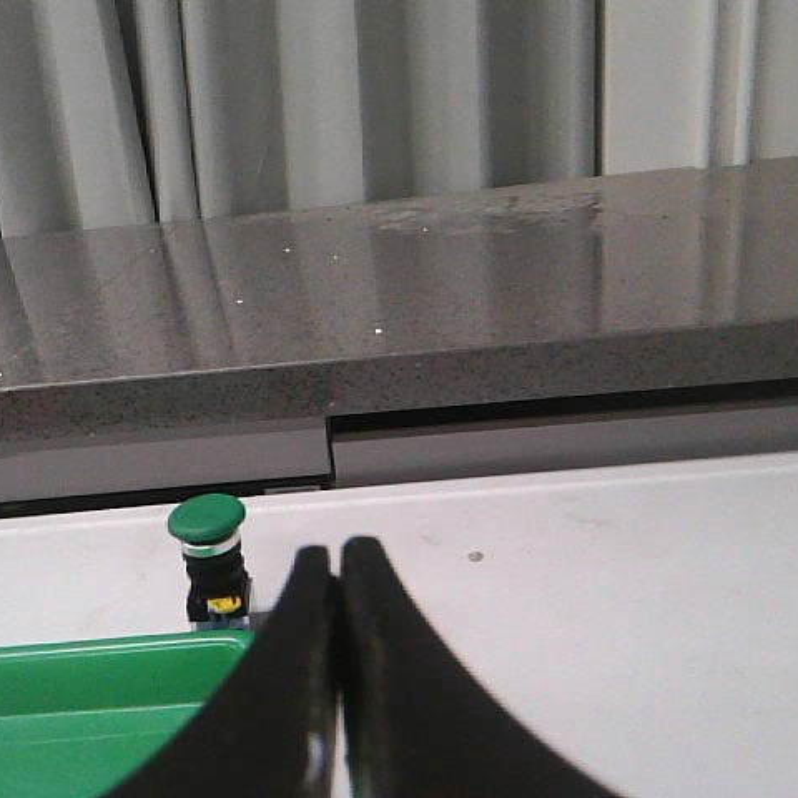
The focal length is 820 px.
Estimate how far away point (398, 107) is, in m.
1.123
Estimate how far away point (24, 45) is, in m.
1.091
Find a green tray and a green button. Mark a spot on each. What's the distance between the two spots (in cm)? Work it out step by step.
Green tray: at (54, 722), depth ~ 38.8 cm
Green button: at (208, 516), depth ~ 40.2 cm
Gap across the image ~ 11.7 cm
Depth gap = 40.2 - 38.8 = 1.4 cm
Distance = sqrt(gap across the image**2 + depth gap**2) = sqrt(11.7**2 + 1.4**2) = 11.8 cm
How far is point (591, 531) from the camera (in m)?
0.487
